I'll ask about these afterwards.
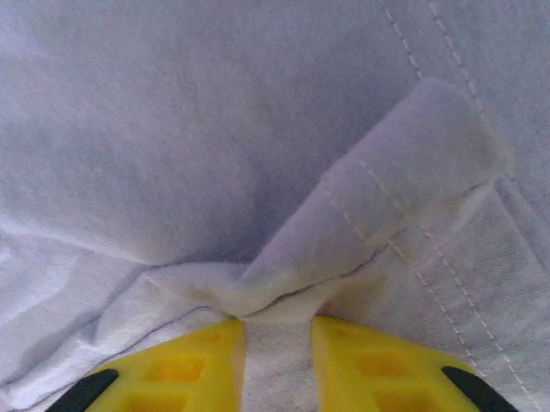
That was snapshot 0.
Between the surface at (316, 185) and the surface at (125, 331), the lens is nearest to the surface at (316, 185).
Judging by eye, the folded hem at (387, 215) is 7.1 cm from the camera.
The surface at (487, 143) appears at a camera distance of 6.5 cm.
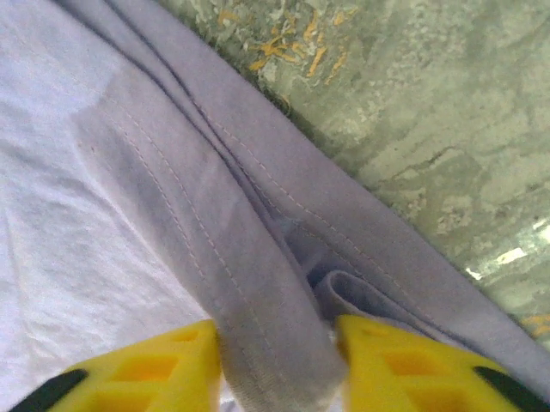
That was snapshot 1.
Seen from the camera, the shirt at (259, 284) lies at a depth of 8.5 cm.
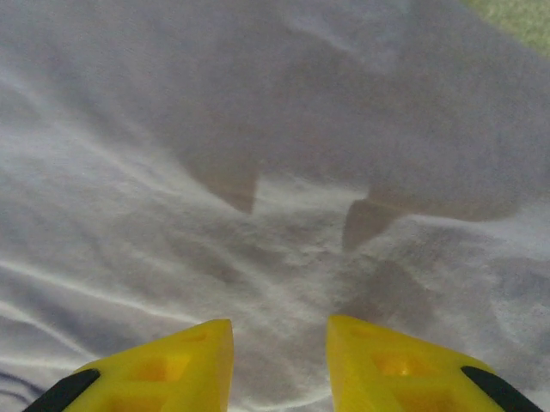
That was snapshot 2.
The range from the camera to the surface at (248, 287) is 10.6 cm.
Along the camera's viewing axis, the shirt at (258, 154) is 8.9 cm out.
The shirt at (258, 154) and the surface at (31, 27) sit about 6.4 cm from each other.
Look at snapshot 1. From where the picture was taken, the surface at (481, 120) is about 7.6 cm away.
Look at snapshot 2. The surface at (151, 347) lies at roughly 7.4 cm from the camera.
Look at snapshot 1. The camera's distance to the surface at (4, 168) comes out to 13.1 cm.
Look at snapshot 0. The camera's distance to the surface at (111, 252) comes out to 9.2 cm.
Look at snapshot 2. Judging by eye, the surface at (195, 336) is 8.0 cm from the camera.
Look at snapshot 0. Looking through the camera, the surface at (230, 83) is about 6.8 cm away.
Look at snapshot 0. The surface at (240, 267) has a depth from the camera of 8.5 cm.
